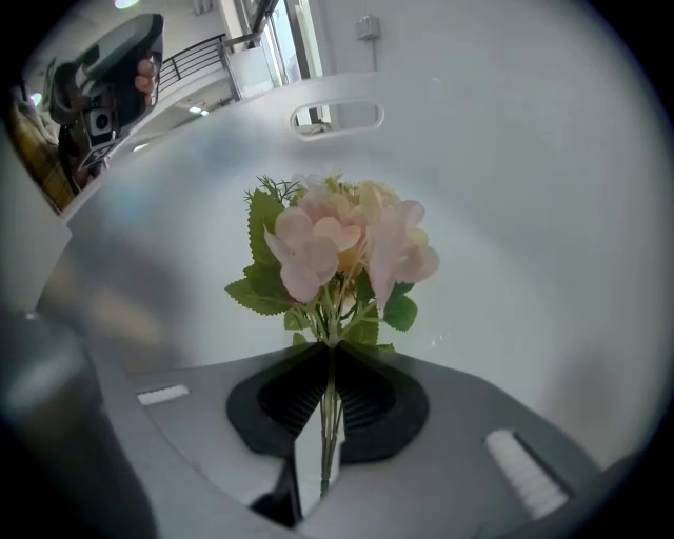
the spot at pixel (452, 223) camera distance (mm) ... 398
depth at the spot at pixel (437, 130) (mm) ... 367
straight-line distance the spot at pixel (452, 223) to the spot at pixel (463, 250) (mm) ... 84
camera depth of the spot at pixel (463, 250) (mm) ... 382
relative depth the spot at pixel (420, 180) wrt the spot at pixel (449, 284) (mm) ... 62
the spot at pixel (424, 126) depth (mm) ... 396
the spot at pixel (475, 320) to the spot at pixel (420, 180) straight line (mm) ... 459
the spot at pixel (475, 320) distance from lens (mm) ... 357
